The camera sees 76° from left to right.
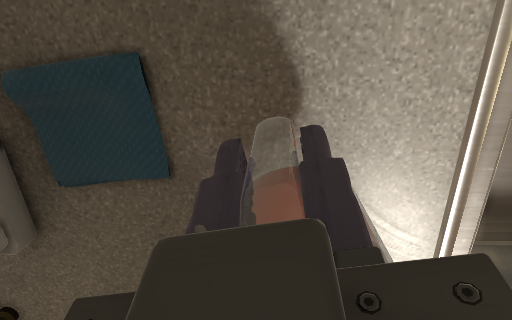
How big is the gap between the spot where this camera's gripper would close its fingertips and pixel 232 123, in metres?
0.170

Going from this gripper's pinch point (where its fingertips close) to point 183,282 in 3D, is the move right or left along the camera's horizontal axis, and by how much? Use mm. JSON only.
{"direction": "left", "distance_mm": 20}

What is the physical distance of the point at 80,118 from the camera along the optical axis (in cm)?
32.5

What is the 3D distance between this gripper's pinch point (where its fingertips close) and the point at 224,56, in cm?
16.9

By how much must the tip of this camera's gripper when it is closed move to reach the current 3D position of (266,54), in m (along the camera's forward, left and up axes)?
(0.133, 0.000, 0.092)

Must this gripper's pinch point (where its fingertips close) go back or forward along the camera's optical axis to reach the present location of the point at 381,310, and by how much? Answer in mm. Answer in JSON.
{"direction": "back", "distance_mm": 97}

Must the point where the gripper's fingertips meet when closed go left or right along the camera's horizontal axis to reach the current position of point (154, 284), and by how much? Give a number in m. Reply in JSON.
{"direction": "left", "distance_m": 0.025}

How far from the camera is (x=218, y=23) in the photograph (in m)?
0.283

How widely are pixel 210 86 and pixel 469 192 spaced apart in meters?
0.281

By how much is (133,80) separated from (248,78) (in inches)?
4.12

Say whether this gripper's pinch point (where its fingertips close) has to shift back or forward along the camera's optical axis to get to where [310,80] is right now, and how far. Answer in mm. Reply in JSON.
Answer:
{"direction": "forward", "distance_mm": 141}

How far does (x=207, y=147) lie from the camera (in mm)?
334

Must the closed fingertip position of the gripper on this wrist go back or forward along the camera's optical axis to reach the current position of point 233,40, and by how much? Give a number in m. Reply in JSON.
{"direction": "forward", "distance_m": 0.130}

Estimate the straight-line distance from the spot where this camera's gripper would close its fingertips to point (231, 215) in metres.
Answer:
0.056

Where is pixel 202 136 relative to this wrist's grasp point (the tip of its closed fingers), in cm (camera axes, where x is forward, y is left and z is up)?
(17.2, 6.3, 2.2)

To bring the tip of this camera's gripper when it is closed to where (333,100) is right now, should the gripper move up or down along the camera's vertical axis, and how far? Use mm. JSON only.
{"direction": "up", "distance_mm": 54}

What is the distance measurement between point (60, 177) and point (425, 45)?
0.383 m

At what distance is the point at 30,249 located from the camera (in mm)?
412

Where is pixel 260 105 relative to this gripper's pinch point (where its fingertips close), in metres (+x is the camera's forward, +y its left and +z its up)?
(0.154, 0.005, 0.050)

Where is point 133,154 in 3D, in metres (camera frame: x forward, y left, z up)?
(0.337, 0.126, 0.006)
